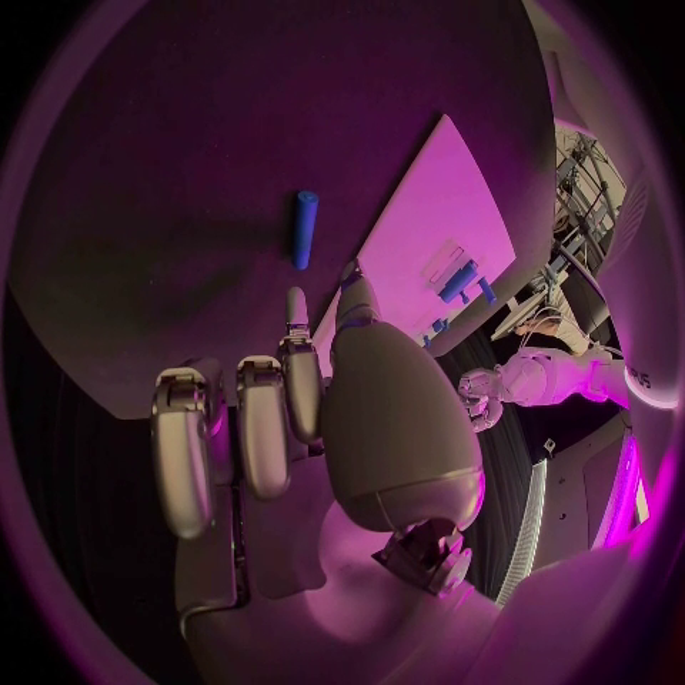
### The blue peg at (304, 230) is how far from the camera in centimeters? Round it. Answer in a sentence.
Along the camera's viewing axis, the blue peg at (304, 230) is 12 centimeters out.

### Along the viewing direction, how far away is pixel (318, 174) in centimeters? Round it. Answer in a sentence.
Pixel (318, 174) sits 11 centimeters from the camera.

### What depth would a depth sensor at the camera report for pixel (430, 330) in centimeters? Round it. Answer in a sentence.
From where the picture was taken, pixel (430, 330) is about 42 centimeters away.

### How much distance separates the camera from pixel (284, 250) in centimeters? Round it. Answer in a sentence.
From the lens, pixel (284, 250) is about 15 centimeters away.

